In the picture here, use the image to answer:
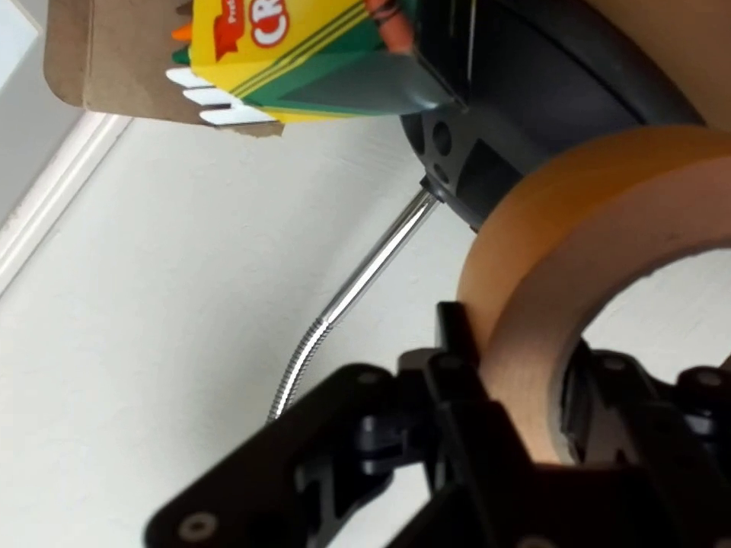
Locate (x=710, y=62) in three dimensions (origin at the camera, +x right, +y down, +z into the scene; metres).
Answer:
(0.106, -0.065, 0.166)

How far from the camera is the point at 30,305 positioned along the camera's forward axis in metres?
0.521

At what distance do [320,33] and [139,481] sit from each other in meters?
0.448

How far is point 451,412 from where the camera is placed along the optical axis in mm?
100

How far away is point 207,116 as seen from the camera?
9.95 inches

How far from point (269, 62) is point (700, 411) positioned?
0.160 meters

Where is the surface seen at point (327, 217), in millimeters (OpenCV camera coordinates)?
(-28, -42, 415)

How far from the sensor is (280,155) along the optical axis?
42.6 centimetres

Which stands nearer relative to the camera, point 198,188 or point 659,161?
point 659,161

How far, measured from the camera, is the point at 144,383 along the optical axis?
1.596 feet

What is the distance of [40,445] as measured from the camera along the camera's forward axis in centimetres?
52.9

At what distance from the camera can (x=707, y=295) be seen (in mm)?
326

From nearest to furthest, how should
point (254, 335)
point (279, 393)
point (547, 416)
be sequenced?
point (547, 416) < point (279, 393) < point (254, 335)

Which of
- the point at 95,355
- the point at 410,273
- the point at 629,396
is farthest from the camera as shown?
the point at 95,355

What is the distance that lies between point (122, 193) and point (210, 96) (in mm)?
287

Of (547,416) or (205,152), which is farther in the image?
(205,152)

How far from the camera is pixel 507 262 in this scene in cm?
12.9

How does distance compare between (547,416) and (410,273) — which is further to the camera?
(410,273)

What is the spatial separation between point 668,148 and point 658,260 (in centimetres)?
2.5

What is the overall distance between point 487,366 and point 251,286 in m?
0.335

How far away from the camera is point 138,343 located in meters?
0.485

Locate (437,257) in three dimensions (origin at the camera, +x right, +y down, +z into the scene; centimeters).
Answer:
(4.9, -1.1, 38.0)

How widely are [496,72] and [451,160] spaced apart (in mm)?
43
